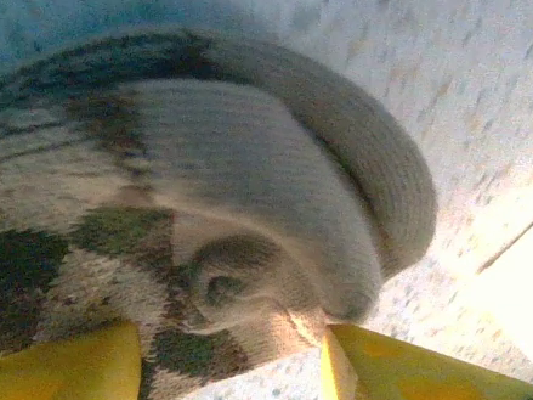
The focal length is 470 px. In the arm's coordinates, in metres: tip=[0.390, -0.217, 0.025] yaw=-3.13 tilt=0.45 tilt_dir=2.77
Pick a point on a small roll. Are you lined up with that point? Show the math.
Small roll: pixel (248, 212)
Where the gripper would land: (224, 337)
Error right in the image: about 0.003 m
Error up in the image: about 0.034 m
Image right, in the arm's axes = (cos(yaw), sin(yaw)) = (cos(-3.13), sin(-3.13)) = (-1.000, -0.012)
Image up, in the arm's axes = (-sin(yaw), cos(yaw)) = (0.012, -1.000)
Move = error right * image right + error up * image up = 0.003 * (-1.000, -0.012) + 0.034 * (0.012, -1.000) = (-0.003, -0.034) m
New position = tip + move = (0.390, -0.217) + (-0.003, -0.034) = (0.387, -0.251) m
Distance to move = sqrt((-0.003)^2 + (-0.034)^2) = 0.034 m
Lined up (within 0.02 m)? 0.034 >= 0.02, so no
